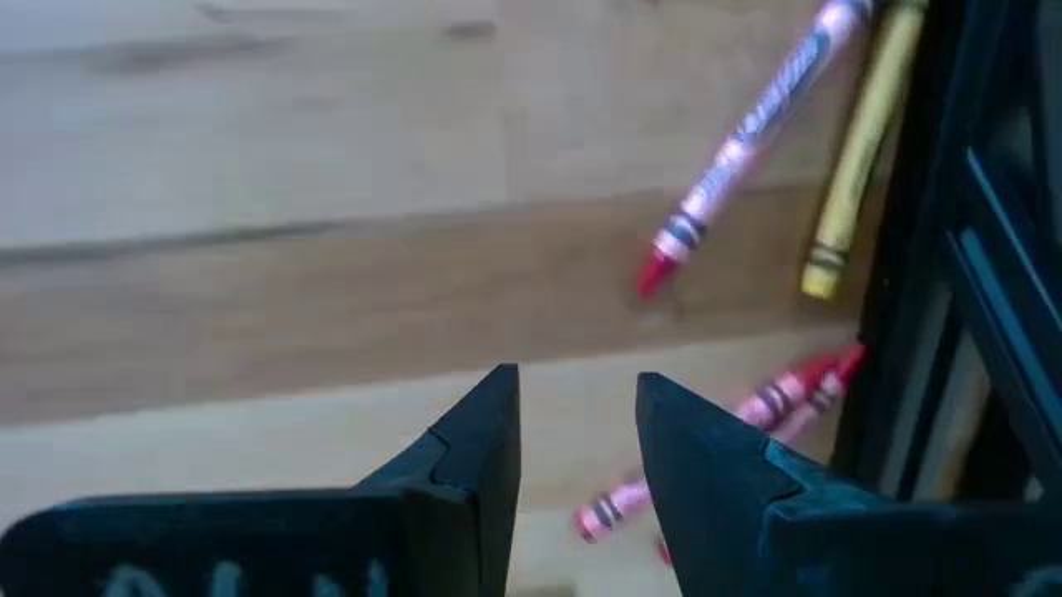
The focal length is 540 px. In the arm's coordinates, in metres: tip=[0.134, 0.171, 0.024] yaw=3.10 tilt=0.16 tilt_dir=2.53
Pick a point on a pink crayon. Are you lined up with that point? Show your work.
Pink crayon: pixel (742, 146)
Going straight down, the gripper lands at: (561, 312)
Offset right in the image ≈ 0.044 m
Offset up in the image ≈ 0.041 m
Image right, in the arm's axes = (cos(yaw), sin(yaw)) = (cos(3.10), sin(3.10)) = (-0.999, 0.042)
Image up, in the arm's axes = (-sin(yaw), cos(yaw)) = (-0.042, -0.999)
Move = offset right × image right + offset up × image up = 0.044 × (-0.999, 0.042) + 0.041 × (-0.042, -0.999) = (-0.046, -0.039) m
Goal = tip + move = (0.134, 0.171) + (-0.046, -0.039) = (0.088, 0.132) m
Length of the move = √((-0.046)² + (-0.039)²) = 0.060 m
Lined up (within 0.02 m)? 0.060 ≥ 0.02, so no
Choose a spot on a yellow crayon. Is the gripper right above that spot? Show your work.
Yellow crayon: pixel (901, 27)
Going straight down, the gripper lands at: (561, 312)
Offset right in the image ≈ 0.079 m
Offset up in the image ≈ 0.066 m
Image right, in the arm's axes = (cos(yaw), sin(yaw)) = (cos(3.10), sin(3.10)) = (-0.999, 0.042)
Image up, in the arm's axes = (-sin(yaw), cos(yaw)) = (-0.042, -0.999)
Move = offset right × image right + offset up × image up = 0.079 × (-0.999, 0.042) + 0.066 × (-0.042, -0.999) = (-0.082, -0.063) m
Goal = tip + move = (0.134, 0.171) + (-0.082, -0.063) = (0.052, 0.108) m
Length of the move = √((-0.082)² + (-0.063)²) = 0.103 m
Lined up (within 0.02 m)? 0.103 ≥ 0.02, so no
